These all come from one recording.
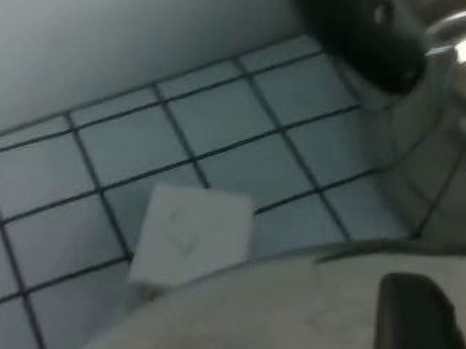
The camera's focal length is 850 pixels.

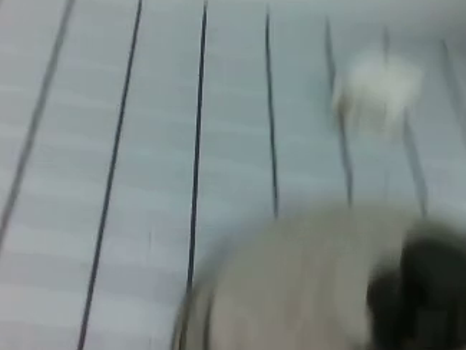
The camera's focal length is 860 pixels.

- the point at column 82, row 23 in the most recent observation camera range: 25 inches
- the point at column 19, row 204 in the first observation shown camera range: 16 inches
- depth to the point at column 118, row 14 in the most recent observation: 25 inches
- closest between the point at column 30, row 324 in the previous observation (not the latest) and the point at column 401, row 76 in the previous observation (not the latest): the point at column 401, row 76 in the previous observation (not the latest)
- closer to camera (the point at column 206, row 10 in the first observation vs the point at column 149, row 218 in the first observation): the point at column 149, row 218 in the first observation
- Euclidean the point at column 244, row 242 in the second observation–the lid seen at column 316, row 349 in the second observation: 3 inches
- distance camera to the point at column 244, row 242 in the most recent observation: 18 inches
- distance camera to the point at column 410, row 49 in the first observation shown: 11 inches
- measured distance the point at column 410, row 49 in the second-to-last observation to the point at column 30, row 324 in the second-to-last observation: 8 inches
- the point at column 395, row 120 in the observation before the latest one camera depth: 15 inches
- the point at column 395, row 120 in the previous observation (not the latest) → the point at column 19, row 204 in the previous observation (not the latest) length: 7 inches
